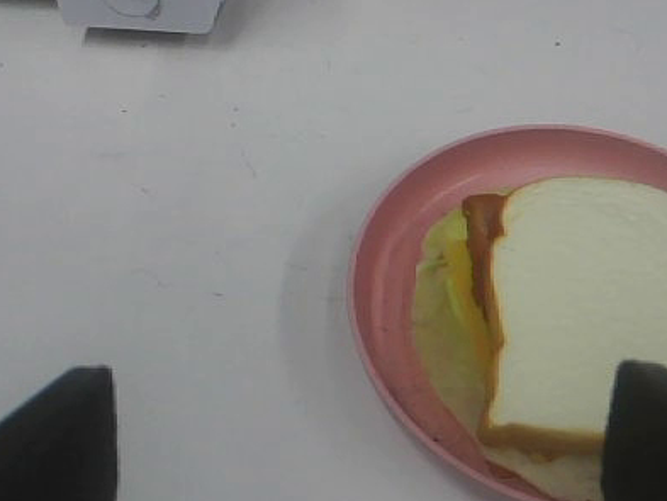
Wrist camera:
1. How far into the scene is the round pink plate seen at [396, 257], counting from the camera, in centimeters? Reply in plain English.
In camera coordinates, the round pink plate seen at [396, 257] has a depth of 42.5 centimetres.
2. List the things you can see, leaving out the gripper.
Sandwich, plate, tabletop, part of a grey object
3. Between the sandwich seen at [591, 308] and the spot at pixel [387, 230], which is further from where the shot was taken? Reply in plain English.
Of the spot at pixel [387, 230] and the sandwich seen at [591, 308], the one sitting further away is the spot at pixel [387, 230].
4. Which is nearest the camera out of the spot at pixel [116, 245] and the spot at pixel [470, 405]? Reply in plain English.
Between the spot at pixel [116, 245] and the spot at pixel [470, 405], the one that comes first in depth is the spot at pixel [470, 405].
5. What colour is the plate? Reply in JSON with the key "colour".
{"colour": "pink"}
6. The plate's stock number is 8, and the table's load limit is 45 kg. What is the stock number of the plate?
The plate's stock number is 8.
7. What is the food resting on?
The sandwich is on a round plate.
